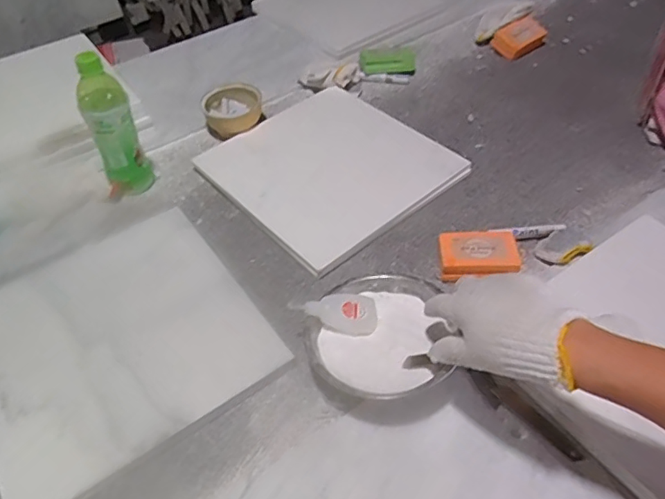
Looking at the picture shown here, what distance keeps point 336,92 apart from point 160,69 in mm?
321

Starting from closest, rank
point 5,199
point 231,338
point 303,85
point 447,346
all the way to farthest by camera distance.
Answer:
1. point 447,346
2. point 231,338
3. point 5,199
4. point 303,85

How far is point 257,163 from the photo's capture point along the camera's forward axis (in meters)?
0.786

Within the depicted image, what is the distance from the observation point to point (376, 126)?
83.6 centimetres

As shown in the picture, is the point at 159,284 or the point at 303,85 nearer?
the point at 159,284

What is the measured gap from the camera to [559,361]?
1.243 ft

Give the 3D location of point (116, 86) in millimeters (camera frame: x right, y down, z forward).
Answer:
(-288, -217, 677)

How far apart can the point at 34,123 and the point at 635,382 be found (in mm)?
984

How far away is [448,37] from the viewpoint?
1024 millimetres

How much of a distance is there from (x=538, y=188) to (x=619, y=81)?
0.309m

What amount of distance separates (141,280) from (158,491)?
9.63 inches

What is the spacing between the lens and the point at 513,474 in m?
0.491

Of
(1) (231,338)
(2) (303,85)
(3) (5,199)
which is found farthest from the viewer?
(2) (303,85)

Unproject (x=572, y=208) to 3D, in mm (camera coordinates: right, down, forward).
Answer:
(333, -58, 728)

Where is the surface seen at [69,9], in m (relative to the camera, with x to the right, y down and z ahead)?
(-1.186, -1.079, 2.277)

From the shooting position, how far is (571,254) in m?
0.646

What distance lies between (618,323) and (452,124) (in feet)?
1.441

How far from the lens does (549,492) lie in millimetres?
481

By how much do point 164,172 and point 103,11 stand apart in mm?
2031

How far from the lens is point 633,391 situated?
14.38 inches

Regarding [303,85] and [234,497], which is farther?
[303,85]

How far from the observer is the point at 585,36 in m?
1.010

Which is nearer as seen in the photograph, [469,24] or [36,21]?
[469,24]
